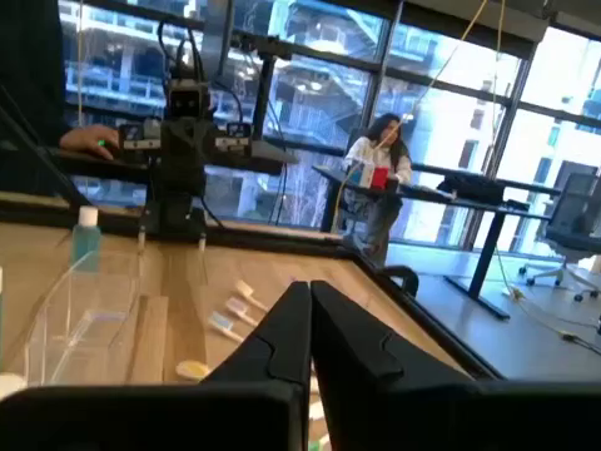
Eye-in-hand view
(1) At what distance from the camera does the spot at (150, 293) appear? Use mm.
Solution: 525 millimeters
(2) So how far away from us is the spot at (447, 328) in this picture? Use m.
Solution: 0.588 meters
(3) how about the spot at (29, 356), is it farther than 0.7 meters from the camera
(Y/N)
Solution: N
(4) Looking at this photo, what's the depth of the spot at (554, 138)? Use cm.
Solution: 421.4 centimeters
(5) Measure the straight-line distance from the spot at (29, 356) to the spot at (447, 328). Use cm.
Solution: 51.4 centimeters
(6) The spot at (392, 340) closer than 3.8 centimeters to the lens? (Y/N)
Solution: N
